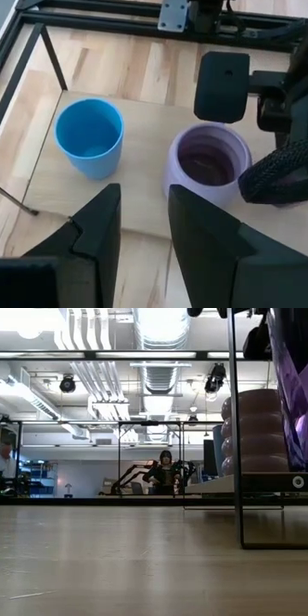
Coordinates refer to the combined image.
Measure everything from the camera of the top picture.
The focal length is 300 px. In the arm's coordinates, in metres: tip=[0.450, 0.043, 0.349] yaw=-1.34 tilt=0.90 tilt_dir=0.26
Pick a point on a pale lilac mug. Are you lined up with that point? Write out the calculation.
Pale lilac mug: pixel (208, 163)
Going straight down, the gripper lands at: (137, 293)
Gap right in the image ~ 0.095 m
Gap up in the image ~ 0.140 m
Image right, in the arm's axes = (cos(yaw), sin(yaw)) = (cos(-1.34), sin(-1.34)) = (0.229, -0.973)
Image up, in the arm's axes = (-sin(yaw), cos(yaw)) = (0.973, 0.229)
Move = gap right * image right + gap up * image up = 0.095 * (0.229, -0.973) + 0.140 * (0.973, 0.229) = (0.158, -0.060) m
New position = tip + move = (0.450, 0.043) + (0.158, -0.060) = (0.608, -0.017) m
Distance to move = sqrt(0.158**2 + (-0.060)**2) = 0.169 m
Lined up (within 0.02 m)? 0.169 >= 0.02, so no
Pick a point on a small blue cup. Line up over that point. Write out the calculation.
Small blue cup: pixel (89, 138)
Going straight down, the gripper lands at: (137, 293)
Gap right in the image ~ -0.061 m
Gap up in the image ~ 0.187 m
Image right, in the arm's axes = (cos(yaw), sin(yaw)) = (cos(-1.34), sin(-1.34)) = (0.229, -0.973)
Image up, in the arm's axes = (-sin(yaw), cos(yaw)) = (0.973, 0.229)
Move = gap right * image right + gap up * image up = -0.061 * (0.229, -0.973) + 0.187 * (0.973, 0.229) = (0.168, 0.102) m
New position = tip + move = (0.450, 0.043) + (0.168, 0.102) = (0.618, 0.145) m
Distance to move = sqrt(0.168**2 + 0.102**2) = 0.197 m
Lined up before moving (within 0.02 m)? 0.197 >= 0.02, so no
